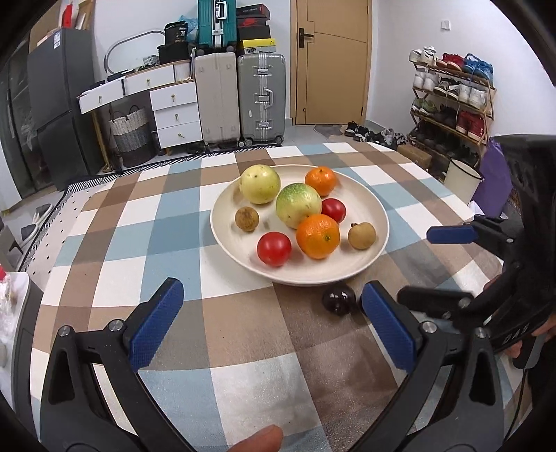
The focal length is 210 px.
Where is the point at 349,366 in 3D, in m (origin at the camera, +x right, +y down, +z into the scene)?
(0.060, 0.115, 0.129)

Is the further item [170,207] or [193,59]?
[193,59]

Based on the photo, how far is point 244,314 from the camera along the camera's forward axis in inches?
6.62

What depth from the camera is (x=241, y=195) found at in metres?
0.277

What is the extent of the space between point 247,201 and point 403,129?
258.1 centimetres

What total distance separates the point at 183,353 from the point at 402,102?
2801mm

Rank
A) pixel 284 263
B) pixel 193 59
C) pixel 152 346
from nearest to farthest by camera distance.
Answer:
pixel 152 346 < pixel 284 263 < pixel 193 59

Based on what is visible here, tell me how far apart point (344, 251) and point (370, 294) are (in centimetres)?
12.8

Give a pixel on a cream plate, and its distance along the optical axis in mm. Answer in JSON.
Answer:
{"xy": [361, 268], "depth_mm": 172}

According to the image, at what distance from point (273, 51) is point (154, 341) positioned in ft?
7.505

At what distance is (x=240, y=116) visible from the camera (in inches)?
73.35

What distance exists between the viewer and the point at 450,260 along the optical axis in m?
0.201

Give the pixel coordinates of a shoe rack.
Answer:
(452, 101)

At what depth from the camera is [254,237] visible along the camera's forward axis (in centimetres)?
23.4

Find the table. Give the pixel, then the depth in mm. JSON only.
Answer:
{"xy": [243, 348], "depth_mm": 144}

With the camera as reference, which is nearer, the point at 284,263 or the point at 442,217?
the point at 284,263

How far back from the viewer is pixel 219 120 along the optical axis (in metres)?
1.836

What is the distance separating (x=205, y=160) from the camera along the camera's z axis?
40.0 centimetres

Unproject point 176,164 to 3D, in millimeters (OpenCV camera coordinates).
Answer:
(-190, -106, 388)

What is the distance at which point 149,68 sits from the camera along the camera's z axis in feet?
4.368
